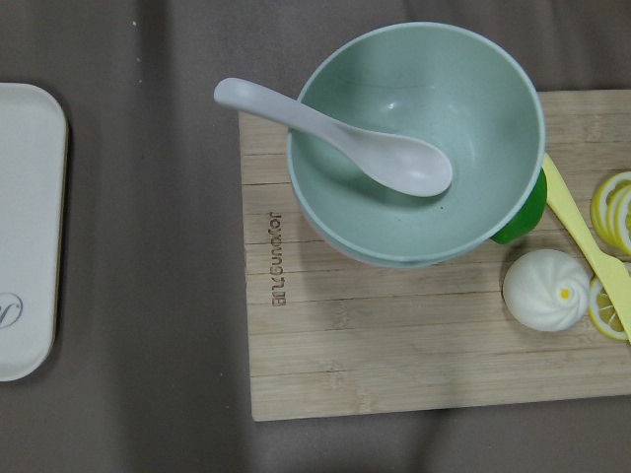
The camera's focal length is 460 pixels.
Operator: In this image, is the surface at (591, 367) over 20 centimeters away from the camera? Answer yes or no.
Robot: Yes
Operator: Checking: how far is the surface at (341, 113) from my camera right now (cm)?
Robot: About 28 centimeters
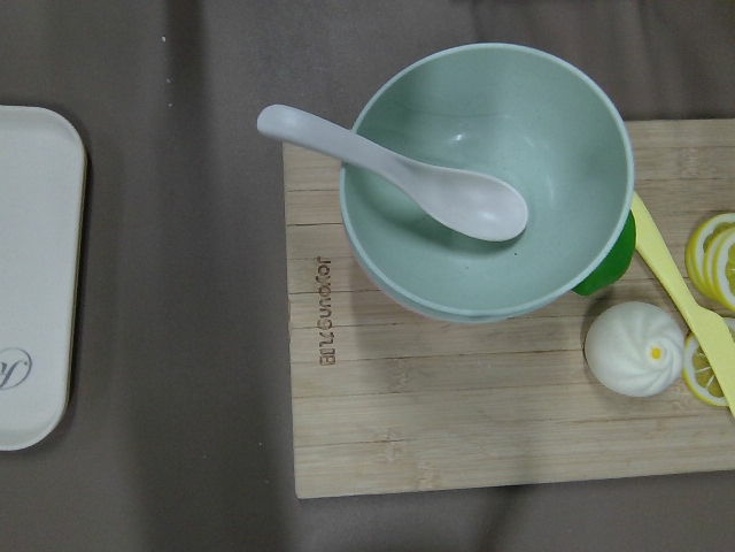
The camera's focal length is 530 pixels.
Operator: In this image, is the surface at (196, 33) over 50 centimeters away from the camera? Answer yes or no.
Robot: No
Operator: Checking: how far is the surface at (518, 265) from my camera right now (cm)?
Robot: About 28 centimeters
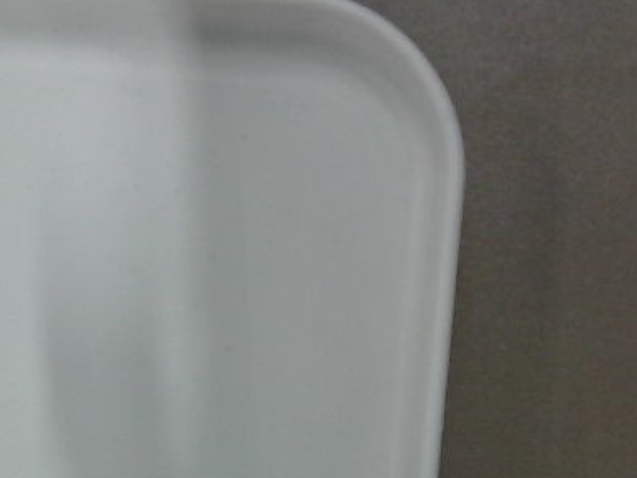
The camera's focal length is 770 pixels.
Operator: In this image, is the surface at (423, 373) over 8.5 centimeters away from the camera? Answer yes or no.
Robot: Yes
Operator: Checking: how far is the surface at (269, 161) from my camera right now (cm)?
Robot: About 16 centimeters
